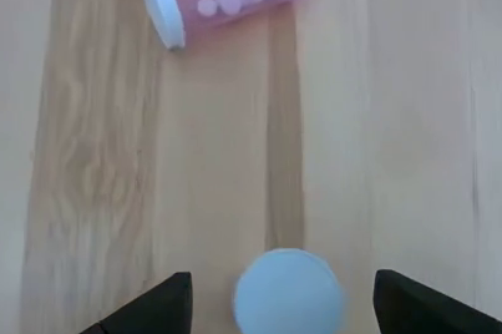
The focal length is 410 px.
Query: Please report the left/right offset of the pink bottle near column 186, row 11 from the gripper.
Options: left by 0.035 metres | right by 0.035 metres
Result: left by 0.035 metres
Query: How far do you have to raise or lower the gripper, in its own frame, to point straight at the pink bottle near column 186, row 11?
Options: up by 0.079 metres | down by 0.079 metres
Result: up by 0.079 metres
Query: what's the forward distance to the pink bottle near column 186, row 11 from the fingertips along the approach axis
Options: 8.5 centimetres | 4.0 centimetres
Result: 8.5 centimetres
